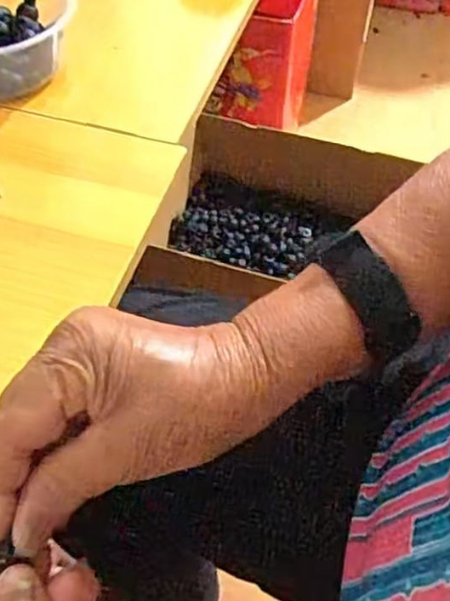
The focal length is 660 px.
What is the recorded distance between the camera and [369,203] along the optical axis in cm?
94.2

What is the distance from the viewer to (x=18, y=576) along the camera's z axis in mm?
265

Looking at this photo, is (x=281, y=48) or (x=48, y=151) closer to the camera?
(x=48, y=151)

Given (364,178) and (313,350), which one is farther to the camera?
(364,178)

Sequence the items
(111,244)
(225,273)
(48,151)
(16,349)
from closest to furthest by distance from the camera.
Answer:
(16,349) → (111,244) → (48,151) → (225,273)

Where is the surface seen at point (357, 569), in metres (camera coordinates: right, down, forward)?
(0.058, 0.114, 0.288)

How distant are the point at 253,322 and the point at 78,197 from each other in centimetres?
21.0

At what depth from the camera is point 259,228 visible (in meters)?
0.906

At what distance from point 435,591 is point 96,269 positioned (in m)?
0.265

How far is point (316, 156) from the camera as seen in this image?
0.906m

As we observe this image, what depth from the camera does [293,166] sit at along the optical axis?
0.919m

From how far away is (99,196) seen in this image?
0.451 meters

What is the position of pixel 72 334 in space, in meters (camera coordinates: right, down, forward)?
(-0.057, 0.012, 0.260)

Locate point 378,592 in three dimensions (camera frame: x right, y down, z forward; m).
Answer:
(0.061, 0.113, 0.262)

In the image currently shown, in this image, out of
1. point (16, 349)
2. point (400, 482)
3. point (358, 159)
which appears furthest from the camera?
point (358, 159)

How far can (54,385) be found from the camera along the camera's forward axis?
255 millimetres

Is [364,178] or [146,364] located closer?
[146,364]

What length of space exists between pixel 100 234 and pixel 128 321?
0.171m

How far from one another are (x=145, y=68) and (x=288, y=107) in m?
0.528

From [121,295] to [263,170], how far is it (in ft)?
1.854

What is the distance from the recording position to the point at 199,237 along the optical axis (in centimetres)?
89.6

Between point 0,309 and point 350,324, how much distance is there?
21.4cm

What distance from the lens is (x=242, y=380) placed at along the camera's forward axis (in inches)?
10.66
